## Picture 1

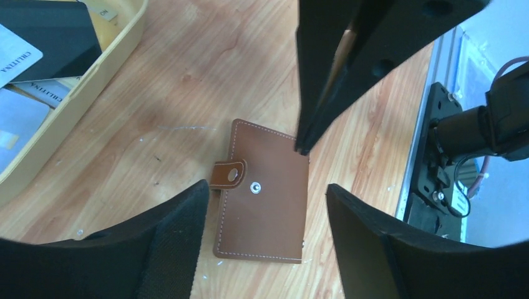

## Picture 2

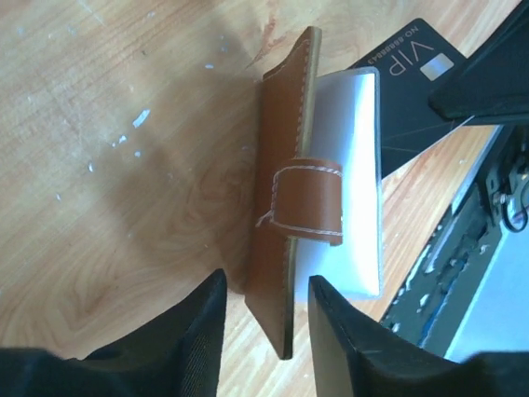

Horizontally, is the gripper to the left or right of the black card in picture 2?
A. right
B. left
B.

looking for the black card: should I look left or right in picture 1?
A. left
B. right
A.

